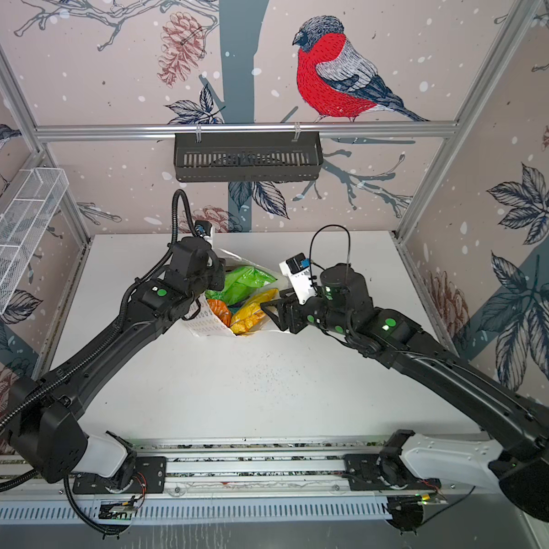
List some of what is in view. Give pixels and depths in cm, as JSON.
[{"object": "aluminium frame crossbar", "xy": [294, 131], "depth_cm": 91.5}, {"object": "black corrugated cable conduit", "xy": [72, 373], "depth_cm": 43.4}, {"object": "black hanging basket", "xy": [197, 159], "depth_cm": 95.0}]
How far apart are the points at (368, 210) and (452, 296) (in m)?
0.393
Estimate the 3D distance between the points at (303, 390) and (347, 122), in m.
0.758
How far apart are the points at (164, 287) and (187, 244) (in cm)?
8.6
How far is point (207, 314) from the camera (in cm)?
76.3
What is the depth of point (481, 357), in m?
0.901
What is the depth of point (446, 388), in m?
0.461
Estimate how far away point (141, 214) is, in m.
1.206
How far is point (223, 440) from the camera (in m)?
0.811
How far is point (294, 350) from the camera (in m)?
0.949
